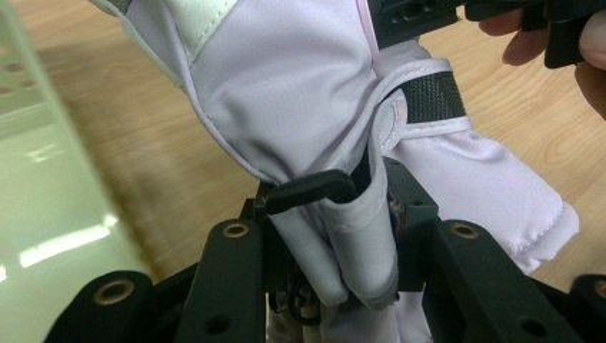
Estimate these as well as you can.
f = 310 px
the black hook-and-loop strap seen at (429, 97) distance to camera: 10.3 centimetres
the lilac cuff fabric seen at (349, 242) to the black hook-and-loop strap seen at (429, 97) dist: 6.0 centimetres
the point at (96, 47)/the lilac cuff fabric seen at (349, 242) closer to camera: The lilac cuff fabric seen at (349, 242)
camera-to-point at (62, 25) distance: 27.6 centimetres
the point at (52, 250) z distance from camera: 20.3 centimetres
